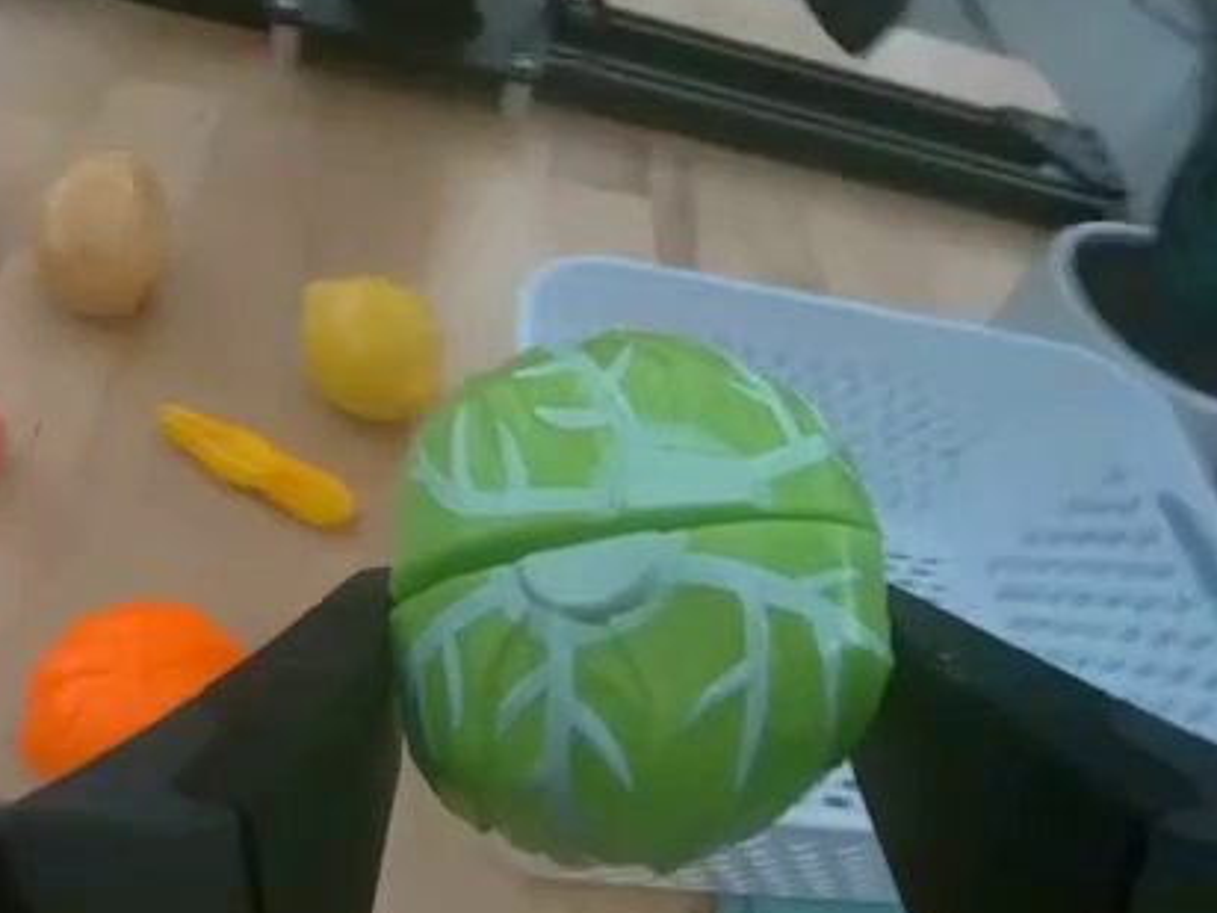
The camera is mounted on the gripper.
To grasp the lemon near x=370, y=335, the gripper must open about 1.7 inches.
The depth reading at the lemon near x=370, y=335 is 11.7 inches.
